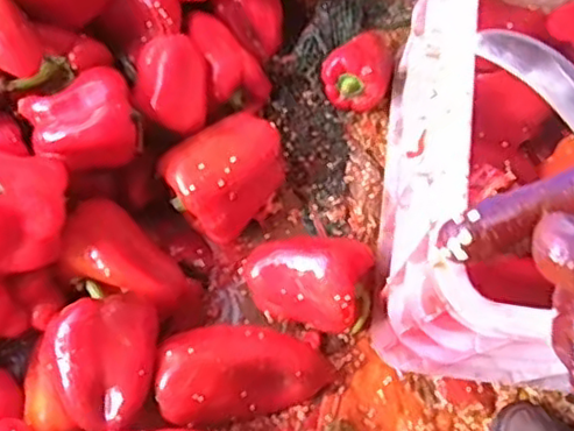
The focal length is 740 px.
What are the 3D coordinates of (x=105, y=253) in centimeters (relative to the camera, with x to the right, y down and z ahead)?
(-15.5, 3.2, 63.3)

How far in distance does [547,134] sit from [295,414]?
1.118 feet

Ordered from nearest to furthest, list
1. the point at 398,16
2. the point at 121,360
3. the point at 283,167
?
the point at 121,360 → the point at 283,167 → the point at 398,16

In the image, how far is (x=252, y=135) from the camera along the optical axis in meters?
0.67

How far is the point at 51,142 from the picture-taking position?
608 millimetres

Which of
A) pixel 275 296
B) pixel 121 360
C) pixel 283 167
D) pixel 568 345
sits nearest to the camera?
pixel 568 345

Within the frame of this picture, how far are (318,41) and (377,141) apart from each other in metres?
0.12

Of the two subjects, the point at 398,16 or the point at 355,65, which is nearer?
the point at 355,65

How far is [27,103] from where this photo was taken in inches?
24.42

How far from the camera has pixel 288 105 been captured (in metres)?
0.75

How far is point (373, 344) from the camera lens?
2.250 feet

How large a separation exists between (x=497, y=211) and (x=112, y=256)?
1.442ft

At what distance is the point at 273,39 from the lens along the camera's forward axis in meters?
0.76

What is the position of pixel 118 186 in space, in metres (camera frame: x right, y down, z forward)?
(-0.159, -0.027, 0.698)

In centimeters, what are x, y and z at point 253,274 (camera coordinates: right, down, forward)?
(-3.0, 5.2, 65.4)

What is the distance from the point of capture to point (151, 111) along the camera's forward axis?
656mm

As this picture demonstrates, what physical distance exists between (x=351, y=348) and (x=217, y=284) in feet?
0.46

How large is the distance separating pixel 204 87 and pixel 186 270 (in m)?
0.17

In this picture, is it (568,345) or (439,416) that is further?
(439,416)

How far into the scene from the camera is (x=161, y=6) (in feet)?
2.27

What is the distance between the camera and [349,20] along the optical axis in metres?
0.77

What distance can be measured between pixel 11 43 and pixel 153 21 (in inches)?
5.81
